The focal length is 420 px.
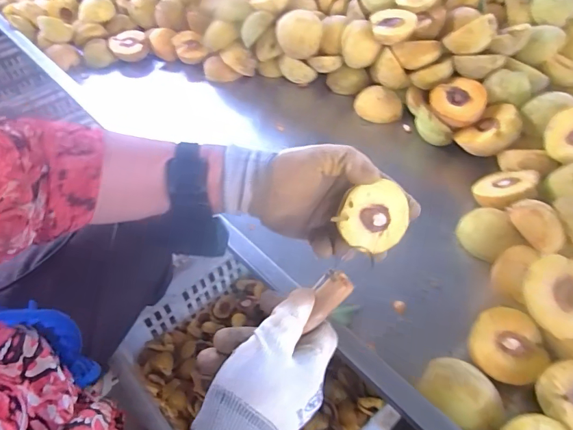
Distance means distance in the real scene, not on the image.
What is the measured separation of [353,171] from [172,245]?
175 mm

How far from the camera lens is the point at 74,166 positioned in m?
0.340

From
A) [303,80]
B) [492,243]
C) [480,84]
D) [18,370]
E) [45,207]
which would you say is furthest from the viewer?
[303,80]

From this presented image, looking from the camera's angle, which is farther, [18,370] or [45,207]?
[45,207]

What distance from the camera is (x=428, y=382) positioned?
38.7 cm

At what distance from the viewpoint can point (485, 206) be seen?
0.521 m

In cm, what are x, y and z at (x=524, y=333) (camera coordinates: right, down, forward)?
(22.5, 11.2, 41.3)

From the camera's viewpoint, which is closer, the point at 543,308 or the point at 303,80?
the point at 543,308

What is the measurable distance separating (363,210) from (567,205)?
0.816ft

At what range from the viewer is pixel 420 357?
16.87 inches

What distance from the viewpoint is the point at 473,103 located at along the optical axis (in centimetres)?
58.6

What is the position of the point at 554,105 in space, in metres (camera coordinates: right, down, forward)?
(0.336, -0.138, 0.549)

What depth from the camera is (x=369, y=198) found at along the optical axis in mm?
373

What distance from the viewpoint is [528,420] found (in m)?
0.357

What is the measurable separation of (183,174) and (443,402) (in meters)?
0.301

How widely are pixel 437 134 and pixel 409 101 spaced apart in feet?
0.274

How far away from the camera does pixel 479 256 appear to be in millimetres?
500

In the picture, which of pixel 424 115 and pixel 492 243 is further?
pixel 424 115

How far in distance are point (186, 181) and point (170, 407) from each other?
41.1 centimetres

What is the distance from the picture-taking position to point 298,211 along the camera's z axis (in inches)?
15.44

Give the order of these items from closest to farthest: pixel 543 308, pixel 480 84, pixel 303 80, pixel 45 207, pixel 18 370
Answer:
pixel 18 370 → pixel 45 207 → pixel 543 308 → pixel 480 84 → pixel 303 80

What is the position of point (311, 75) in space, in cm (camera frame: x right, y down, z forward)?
(4.1, -23.7, 72.1)

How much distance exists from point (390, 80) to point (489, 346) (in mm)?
422
